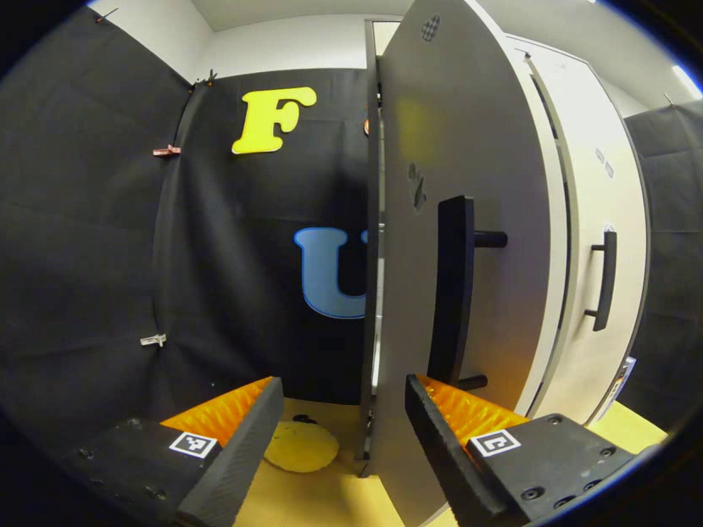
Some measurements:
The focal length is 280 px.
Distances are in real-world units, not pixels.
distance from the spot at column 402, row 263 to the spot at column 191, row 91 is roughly 45.5 inches
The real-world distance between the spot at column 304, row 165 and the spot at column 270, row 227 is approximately 10.1 inches.
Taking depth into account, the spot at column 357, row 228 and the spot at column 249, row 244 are 14.0 inches apart.
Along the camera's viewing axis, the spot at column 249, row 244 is 32.9 inches out.
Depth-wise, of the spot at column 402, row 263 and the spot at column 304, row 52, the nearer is the spot at column 402, row 263.
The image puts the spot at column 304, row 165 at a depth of 32.7 inches.
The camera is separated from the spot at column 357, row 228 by 33.3 inches.
